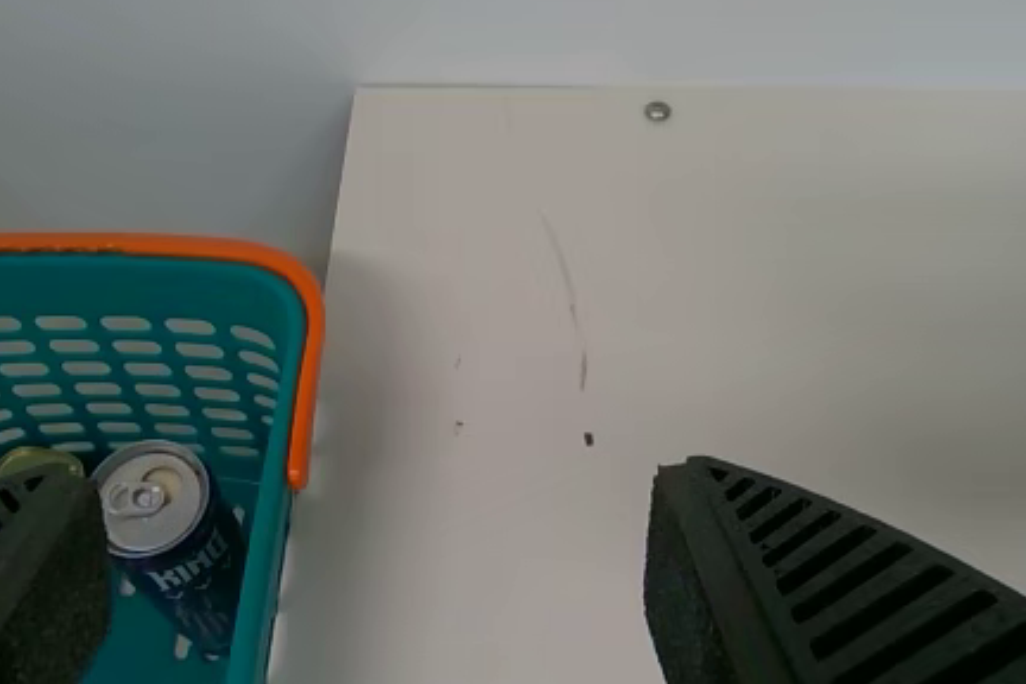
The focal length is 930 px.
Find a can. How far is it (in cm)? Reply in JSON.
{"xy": [172, 530], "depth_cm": 38.5}
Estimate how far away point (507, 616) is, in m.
0.37
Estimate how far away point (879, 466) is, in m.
0.40
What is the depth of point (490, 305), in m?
0.45
